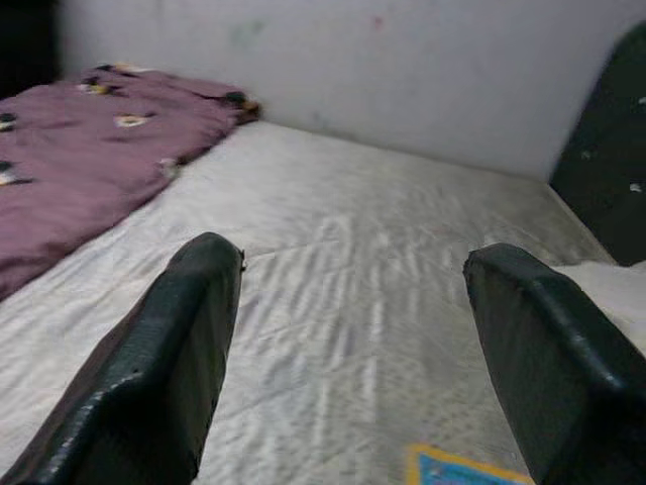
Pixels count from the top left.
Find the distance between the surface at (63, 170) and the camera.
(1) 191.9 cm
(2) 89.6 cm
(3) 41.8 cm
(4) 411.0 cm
2
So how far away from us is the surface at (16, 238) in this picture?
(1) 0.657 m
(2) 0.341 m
1
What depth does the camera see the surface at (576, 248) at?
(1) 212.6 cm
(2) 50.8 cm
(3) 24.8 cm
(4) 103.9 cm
4
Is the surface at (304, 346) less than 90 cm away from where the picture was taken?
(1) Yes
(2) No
1
